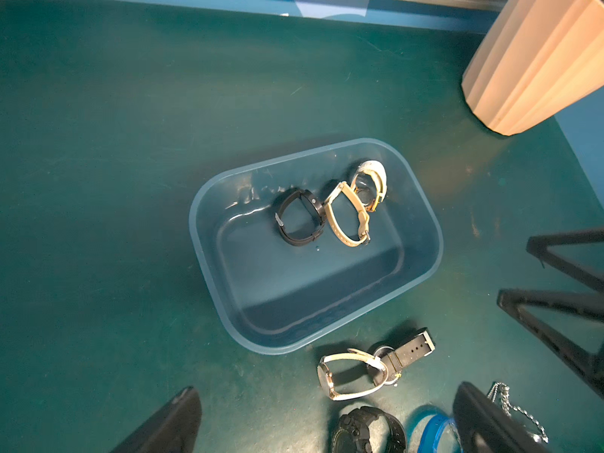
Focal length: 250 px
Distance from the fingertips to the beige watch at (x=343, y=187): 24.1 centimeters.
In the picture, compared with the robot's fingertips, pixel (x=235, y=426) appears lower.
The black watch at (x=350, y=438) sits 17.9 centimeters from the gripper's fingertips.
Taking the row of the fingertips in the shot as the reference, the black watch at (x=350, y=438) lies below it.
